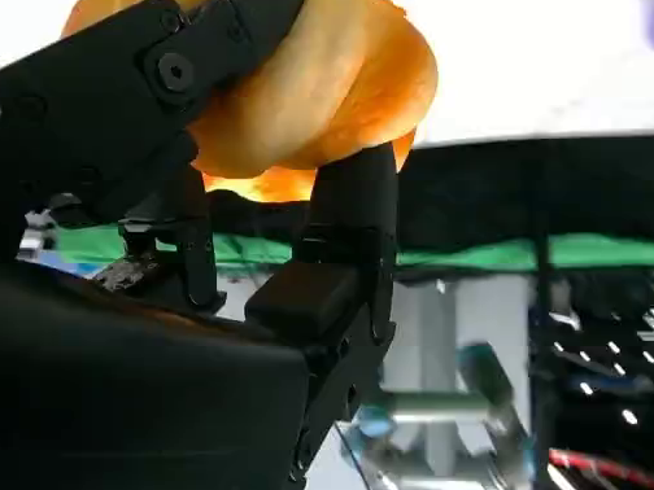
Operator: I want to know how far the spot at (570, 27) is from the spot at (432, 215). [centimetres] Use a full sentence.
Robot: The segment joining the spot at (570, 27) and the spot at (432, 215) has a length of 49.8 cm.
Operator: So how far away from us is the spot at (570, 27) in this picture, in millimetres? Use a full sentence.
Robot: The z-distance from the camera to the spot at (570, 27) is 224 mm.
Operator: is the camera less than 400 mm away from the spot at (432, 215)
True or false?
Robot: false
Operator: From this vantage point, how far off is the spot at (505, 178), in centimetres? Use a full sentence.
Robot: The depth of the spot at (505, 178) is 72.4 cm.
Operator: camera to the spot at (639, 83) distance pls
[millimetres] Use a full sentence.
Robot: Measured from the camera, the spot at (639, 83) is 296 mm away.
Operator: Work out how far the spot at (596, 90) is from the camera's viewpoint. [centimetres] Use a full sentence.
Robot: The distance between the lens and the spot at (596, 90) is 30.2 cm.
